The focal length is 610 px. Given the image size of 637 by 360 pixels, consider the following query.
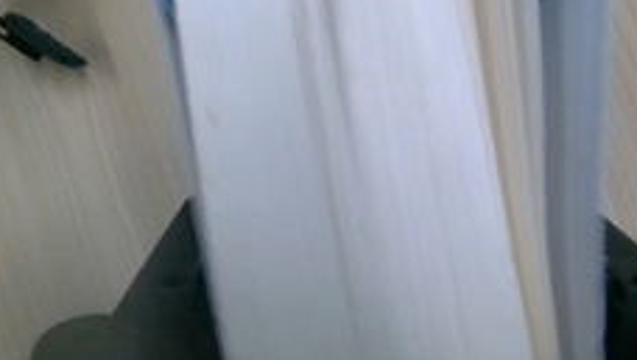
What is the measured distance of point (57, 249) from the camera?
305 millimetres

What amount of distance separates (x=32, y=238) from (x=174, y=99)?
10.0 cm

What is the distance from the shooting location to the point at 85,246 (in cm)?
30.5

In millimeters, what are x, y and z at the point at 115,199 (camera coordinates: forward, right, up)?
(308, -103, -10)

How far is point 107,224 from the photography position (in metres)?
0.307

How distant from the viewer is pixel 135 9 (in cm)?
32.4

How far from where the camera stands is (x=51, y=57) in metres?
0.301

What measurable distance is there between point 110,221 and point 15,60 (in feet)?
0.329

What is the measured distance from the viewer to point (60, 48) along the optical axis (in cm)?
30.1

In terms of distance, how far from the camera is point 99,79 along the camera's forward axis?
0.318 m

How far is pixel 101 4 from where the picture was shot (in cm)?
32.4

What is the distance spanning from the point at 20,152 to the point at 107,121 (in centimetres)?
4.7

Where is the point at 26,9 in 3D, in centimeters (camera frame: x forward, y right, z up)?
(32.4, -15.4, 9.0)

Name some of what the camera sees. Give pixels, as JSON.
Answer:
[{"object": "white page block", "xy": [367, 196]}]

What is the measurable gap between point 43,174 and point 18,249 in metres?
0.040
